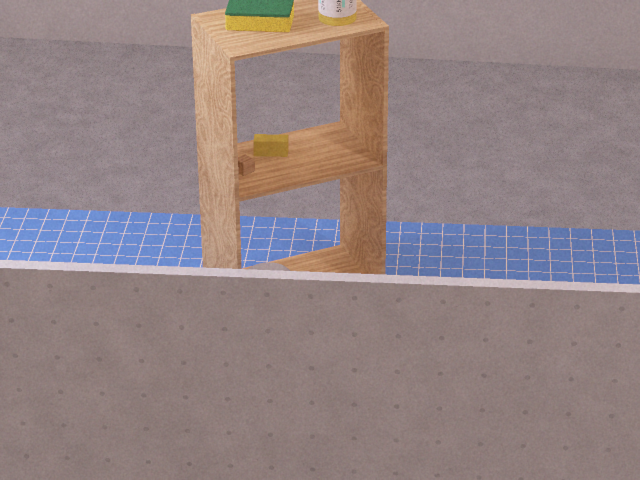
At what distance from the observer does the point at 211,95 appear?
296.8cm

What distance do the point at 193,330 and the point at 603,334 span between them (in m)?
0.554

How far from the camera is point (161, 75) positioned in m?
5.458

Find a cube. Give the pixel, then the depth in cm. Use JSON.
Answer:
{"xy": [245, 165], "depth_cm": 302.7}

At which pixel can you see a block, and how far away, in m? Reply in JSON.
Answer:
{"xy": [270, 145], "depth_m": 3.081}

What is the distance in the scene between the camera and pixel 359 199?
3.195 m

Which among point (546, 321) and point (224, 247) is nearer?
point (546, 321)

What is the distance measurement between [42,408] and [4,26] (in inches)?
127.56

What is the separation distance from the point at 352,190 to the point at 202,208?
0.877 feet

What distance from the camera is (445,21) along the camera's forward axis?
5469mm

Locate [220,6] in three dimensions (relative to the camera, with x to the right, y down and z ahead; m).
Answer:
(-0.299, -0.702, 5.539)

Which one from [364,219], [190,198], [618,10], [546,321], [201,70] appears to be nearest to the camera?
[546,321]

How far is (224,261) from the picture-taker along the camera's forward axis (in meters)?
3.102

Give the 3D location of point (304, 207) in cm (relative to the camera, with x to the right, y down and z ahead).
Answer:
(-4.0, -8.5, 480.0)

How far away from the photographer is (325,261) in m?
3.283

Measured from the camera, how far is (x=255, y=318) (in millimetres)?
2499

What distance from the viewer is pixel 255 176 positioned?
3035mm

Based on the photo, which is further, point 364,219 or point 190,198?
point 190,198

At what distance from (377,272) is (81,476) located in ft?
2.441
